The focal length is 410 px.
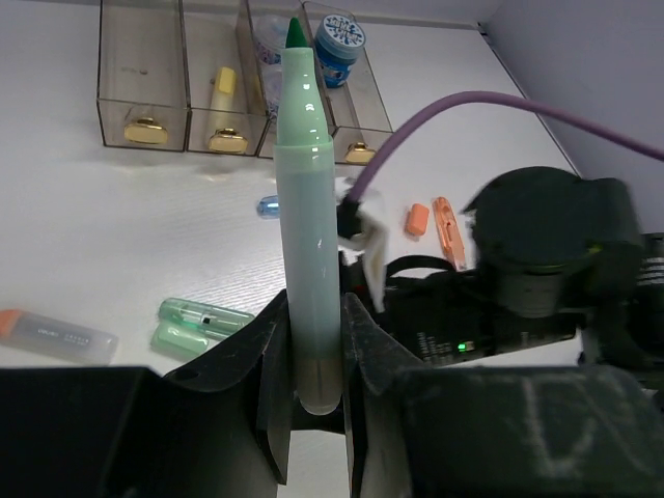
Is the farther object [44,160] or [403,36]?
[403,36]

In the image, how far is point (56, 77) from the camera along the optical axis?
419 mm

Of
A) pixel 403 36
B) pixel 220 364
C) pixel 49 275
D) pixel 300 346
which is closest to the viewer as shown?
pixel 220 364

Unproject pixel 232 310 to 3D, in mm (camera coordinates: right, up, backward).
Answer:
(-95, -52, -380)

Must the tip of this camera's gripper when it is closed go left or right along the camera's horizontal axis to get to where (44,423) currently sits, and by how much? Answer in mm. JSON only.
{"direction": "left", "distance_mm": 17}

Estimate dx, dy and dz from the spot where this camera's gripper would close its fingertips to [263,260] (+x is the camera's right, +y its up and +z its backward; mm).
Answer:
(-68, 10, -271)

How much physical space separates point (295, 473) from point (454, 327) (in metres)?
0.168

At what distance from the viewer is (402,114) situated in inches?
24.08

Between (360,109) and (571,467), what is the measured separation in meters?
0.589

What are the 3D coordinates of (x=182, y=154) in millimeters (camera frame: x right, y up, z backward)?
(-165, 109, -437)

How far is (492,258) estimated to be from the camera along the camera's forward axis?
185 millimetres

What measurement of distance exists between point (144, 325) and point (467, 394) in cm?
36.6

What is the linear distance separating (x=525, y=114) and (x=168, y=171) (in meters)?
0.652

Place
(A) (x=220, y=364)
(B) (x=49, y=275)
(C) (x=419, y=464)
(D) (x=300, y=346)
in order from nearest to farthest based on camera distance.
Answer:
(C) (x=419, y=464) < (A) (x=220, y=364) < (D) (x=300, y=346) < (B) (x=49, y=275)

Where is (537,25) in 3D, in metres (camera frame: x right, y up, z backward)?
(0.398, 0.450, -0.788)

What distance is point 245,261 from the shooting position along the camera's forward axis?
1.351ft

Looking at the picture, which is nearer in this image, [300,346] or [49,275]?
[300,346]

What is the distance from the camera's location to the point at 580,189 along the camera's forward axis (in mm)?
184

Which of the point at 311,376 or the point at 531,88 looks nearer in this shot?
the point at 311,376

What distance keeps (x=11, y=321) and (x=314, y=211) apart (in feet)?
1.082

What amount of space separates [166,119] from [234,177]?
0.300 ft

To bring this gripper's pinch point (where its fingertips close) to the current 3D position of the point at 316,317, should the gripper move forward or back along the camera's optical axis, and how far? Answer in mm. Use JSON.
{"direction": "back", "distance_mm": 42}

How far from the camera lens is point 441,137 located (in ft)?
2.050

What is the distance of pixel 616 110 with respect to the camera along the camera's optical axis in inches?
27.91

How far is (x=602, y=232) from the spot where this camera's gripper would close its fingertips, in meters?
0.126

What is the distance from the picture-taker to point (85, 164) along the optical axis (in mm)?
391

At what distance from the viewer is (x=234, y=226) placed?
16.71 inches
